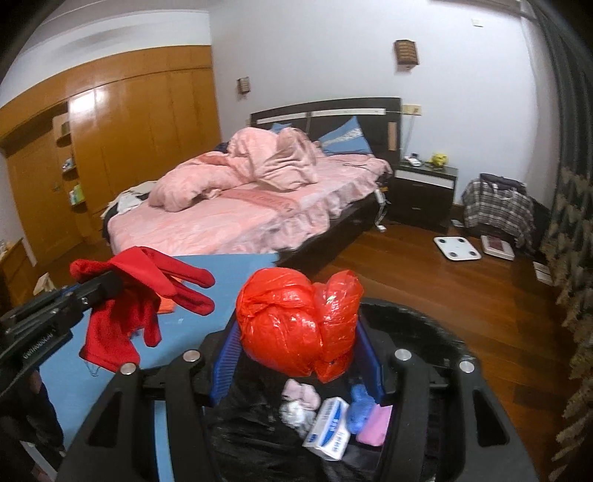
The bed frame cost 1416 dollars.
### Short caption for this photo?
Robot gripper at work in a bedroom

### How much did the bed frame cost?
1416 dollars

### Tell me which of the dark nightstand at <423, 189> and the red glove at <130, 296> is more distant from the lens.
dark nightstand

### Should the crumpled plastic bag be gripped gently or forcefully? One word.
Gently

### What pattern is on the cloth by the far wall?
It has a dark and light plaid pattern.

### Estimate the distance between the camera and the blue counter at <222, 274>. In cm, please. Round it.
47

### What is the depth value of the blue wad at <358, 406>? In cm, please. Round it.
29

